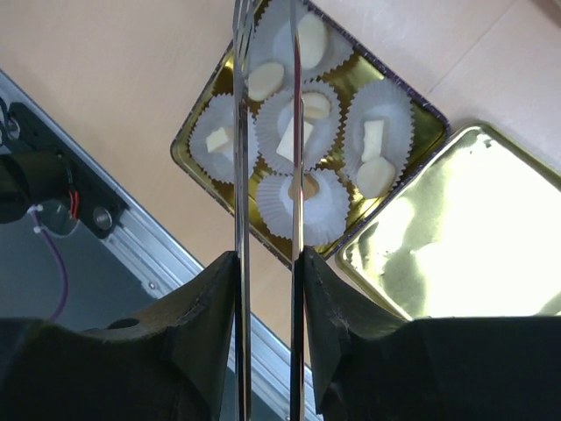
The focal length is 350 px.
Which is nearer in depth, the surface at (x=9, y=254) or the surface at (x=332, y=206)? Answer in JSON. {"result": "surface at (x=332, y=206)"}
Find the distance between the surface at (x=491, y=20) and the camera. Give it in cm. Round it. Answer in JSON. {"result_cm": 24}
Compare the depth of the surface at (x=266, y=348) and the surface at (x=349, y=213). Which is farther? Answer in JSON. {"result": "surface at (x=266, y=348)"}
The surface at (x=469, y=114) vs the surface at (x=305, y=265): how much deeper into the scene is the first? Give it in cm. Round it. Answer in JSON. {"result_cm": 14}
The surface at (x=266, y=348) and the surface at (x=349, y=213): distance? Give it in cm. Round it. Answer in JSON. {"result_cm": 21}
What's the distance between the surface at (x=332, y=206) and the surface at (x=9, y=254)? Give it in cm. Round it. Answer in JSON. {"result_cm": 53}
